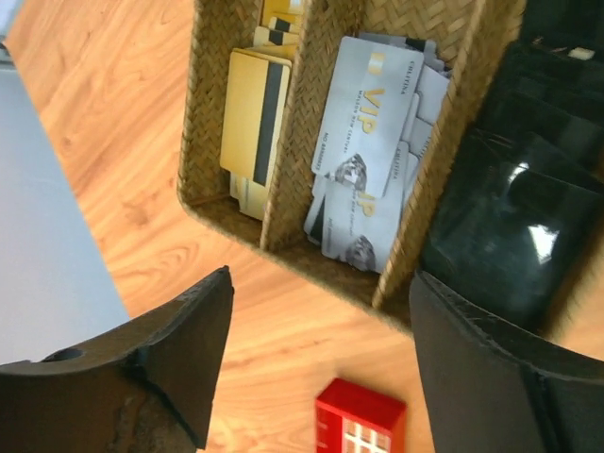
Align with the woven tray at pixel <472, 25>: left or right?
right

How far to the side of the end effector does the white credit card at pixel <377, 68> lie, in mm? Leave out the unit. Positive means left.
-31

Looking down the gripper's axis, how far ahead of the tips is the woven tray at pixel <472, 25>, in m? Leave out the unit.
0.094

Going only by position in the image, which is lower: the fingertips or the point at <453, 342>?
the point at <453, 342>

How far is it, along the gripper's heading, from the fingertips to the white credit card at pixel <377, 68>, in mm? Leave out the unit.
142

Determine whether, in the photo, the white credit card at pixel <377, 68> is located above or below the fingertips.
above

